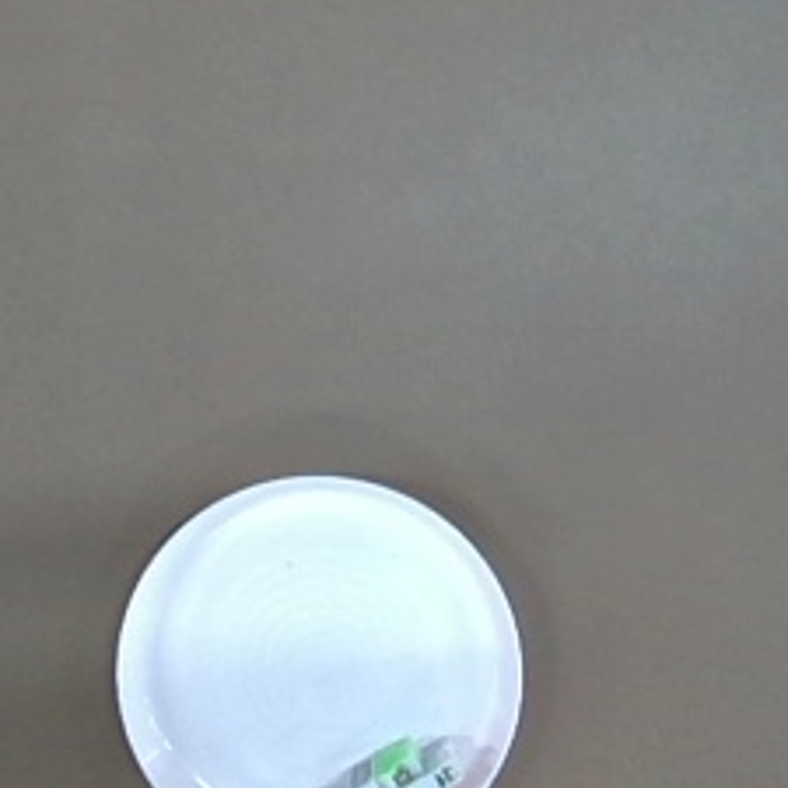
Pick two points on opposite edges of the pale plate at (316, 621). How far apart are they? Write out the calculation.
Actual size ≈ 18.4 cm
Edge pixels: (117, 675), (520, 675)
Apparent size = 520 - 117 = 403 px
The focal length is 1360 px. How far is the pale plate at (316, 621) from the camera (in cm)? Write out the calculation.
Depth = focal length * actual size / apparent size = 1360 * 18.4 / 403 = 62.1 cm
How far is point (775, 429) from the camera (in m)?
0.62
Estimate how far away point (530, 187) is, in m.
0.61
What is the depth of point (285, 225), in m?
0.62
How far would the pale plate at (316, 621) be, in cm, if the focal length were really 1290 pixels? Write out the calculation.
Depth = focal length * actual size / apparent size = 1290 * 18.4 / 403 = 58.9 cm
